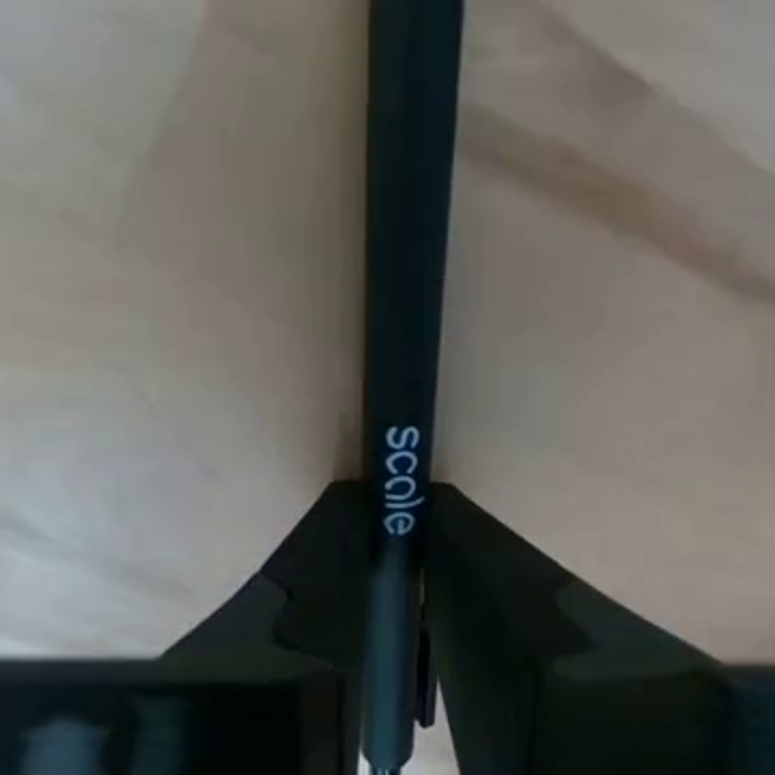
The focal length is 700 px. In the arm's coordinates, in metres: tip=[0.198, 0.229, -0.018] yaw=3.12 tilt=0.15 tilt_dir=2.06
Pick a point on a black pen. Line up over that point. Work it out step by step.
Black pen: at (414, 216)
Spot straight below the gripper: (399, 505)
Error right in the picture ≈ -0.001 m
Error up in the picture ≈ 0.047 m
Picture right, in the arm's axes = (cos(yaw), sin(yaw)) = (cos(3.12), sin(3.12)) = (-1.000, 0.022)
Picture up, in the arm's axes = (-sin(yaw), cos(yaw)) = (-0.022, -1.000)
Move = error right × picture right + error up × picture up = -0.001 × (-1.000, 0.022) + 0.047 × (-0.022, -1.000) = (0.000, -0.047) m
Goal = tip + move = (0.198, 0.229) + (0.000, -0.047) = (0.198, 0.182) m
Distance to move = √(0.000² + (-0.047)²) = 0.047 m
Already lined up (within 0.02 m)? 0.047 ≥ 0.02, so no
